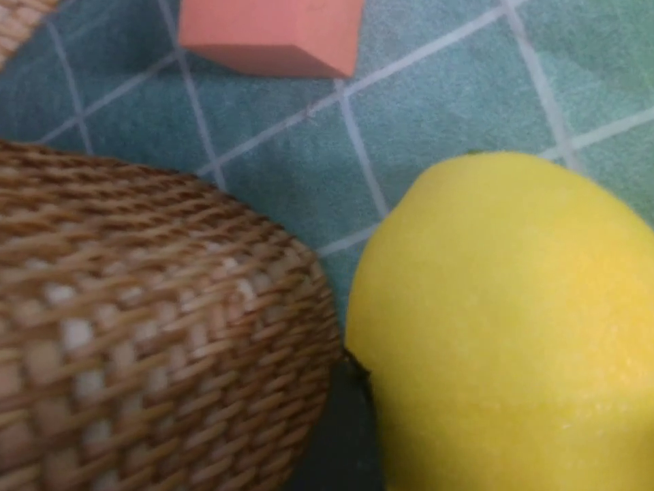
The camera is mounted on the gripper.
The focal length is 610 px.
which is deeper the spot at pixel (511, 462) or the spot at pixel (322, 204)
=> The spot at pixel (322, 204)
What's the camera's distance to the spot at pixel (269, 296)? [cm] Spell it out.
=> Fourteen centimetres
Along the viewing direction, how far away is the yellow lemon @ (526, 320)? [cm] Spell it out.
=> Ten centimetres
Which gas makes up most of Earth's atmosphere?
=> Nitrogen
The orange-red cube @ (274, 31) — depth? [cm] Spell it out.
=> Sixteen centimetres
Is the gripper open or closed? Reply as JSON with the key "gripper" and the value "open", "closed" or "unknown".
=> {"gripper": "unknown"}
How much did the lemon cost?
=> The photo can't show what the lemon cost.
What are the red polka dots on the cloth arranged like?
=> No polka dots; it has pale crossing lines.
